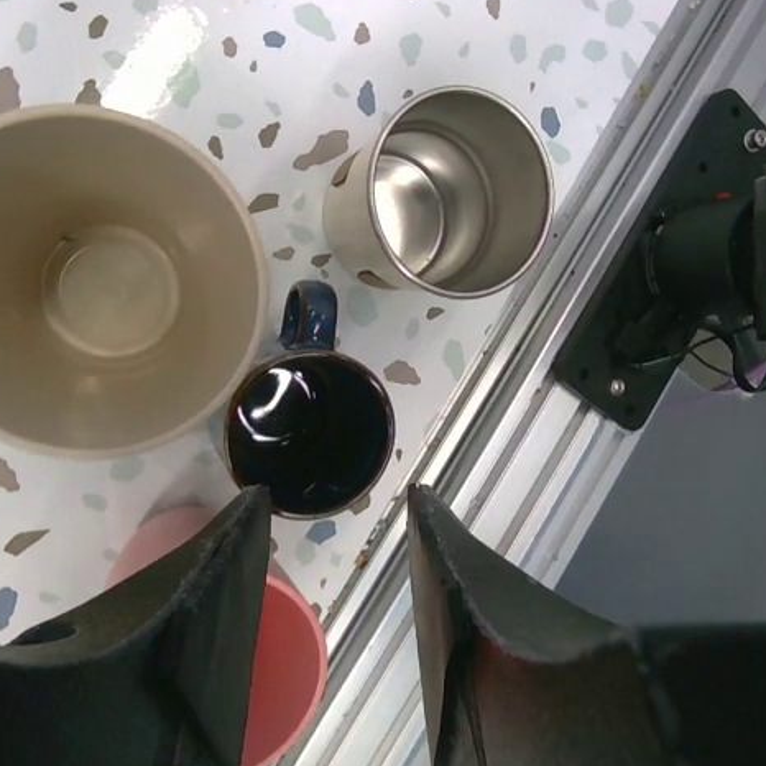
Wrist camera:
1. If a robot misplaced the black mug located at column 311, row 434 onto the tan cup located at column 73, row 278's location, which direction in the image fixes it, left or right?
right
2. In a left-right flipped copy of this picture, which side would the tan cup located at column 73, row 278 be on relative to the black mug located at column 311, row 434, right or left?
right
